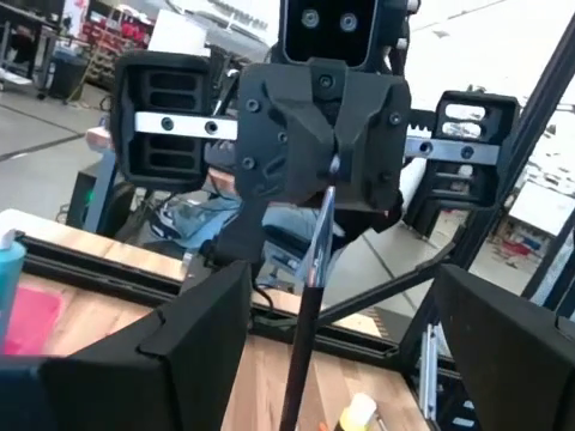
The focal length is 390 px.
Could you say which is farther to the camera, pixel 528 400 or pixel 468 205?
pixel 468 205

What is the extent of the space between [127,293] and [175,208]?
175.4 cm

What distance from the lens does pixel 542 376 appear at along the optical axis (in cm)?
6.1

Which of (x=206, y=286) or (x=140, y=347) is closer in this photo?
(x=140, y=347)

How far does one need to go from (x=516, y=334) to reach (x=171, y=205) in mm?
2392

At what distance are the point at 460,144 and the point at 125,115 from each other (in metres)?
0.157

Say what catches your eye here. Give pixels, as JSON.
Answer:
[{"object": "thin dark-handled paintbrush", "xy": [304, 339]}]

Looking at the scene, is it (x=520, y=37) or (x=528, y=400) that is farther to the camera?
(x=520, y=37)

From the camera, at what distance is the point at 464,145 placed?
0.595 ft

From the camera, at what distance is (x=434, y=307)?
0.688 meters

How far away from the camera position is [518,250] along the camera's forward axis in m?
4.164

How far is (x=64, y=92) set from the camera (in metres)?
4.717

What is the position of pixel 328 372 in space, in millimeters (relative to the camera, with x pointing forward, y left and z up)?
(641, -70, -263)

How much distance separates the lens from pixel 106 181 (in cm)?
175.5

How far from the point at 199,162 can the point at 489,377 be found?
16.0 cm

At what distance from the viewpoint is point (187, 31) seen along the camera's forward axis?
2156 millimetres

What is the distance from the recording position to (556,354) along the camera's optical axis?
5.8 cm

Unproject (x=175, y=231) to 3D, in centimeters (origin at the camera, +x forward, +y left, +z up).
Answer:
(225.2, 63.5, -9.3)
